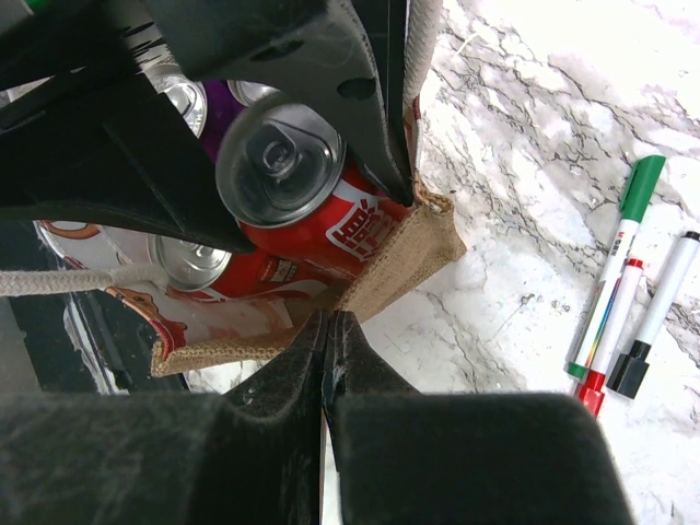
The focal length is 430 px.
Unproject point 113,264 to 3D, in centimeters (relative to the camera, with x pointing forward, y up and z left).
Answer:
(19.6, 0.0, 11.0)

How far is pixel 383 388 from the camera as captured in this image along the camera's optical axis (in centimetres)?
8.1

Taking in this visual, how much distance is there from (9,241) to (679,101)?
527 millimetres

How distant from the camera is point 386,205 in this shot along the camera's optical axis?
164 millimetres

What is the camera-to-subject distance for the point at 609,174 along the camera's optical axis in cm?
26.8

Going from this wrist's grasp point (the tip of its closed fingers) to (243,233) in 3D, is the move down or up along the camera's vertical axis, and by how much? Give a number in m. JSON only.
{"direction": "up", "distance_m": 0.031}

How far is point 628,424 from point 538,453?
28.3 centimetres

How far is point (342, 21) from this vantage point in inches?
2.50

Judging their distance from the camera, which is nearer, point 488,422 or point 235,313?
point 488,422

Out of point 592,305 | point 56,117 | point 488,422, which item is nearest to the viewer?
point 488,422

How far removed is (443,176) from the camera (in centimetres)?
29.4

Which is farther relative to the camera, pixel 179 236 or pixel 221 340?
pixel 221 340

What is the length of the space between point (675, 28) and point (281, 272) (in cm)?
28.5

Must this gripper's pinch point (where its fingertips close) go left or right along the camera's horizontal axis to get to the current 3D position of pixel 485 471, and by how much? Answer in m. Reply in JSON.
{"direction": "right", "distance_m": 0.016}

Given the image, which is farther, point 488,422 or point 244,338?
point 244,338

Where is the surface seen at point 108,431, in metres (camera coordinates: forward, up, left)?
(0.032, -0.013, 0.019)

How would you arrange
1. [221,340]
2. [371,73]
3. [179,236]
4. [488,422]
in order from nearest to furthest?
[488,422] < [371,73] < [179,236] < [221,340]

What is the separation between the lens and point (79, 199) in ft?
0.396

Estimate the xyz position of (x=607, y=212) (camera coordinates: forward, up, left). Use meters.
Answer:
(0.267, 0.032, -0.160)

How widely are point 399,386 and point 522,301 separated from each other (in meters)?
0.217

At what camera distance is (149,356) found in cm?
34.1

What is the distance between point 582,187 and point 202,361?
245 mm

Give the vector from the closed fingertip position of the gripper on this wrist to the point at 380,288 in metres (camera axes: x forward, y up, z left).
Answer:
(0.029, 0.009, -0.018)

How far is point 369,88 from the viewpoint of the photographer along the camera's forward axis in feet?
0.305

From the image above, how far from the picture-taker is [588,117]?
274 mm

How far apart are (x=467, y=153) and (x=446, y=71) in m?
0.061

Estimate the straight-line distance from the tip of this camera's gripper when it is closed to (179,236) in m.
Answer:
0.062
